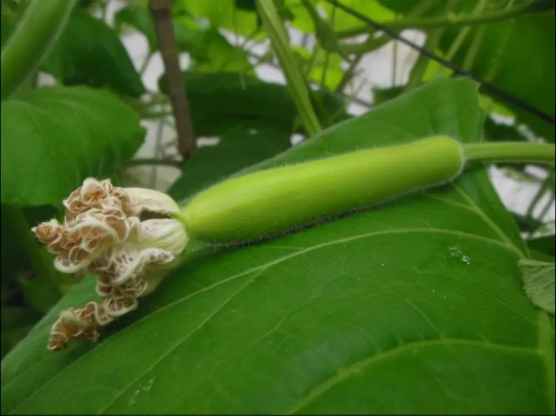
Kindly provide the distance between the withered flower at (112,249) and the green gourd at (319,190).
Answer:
~8.0 cm
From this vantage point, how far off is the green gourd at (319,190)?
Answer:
~33.9 cm
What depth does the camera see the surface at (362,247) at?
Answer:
~33.4 cm
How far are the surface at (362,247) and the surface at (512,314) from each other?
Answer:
~5.9 cm
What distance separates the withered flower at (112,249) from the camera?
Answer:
~32.7 cm
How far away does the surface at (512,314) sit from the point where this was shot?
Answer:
~31.2 cm
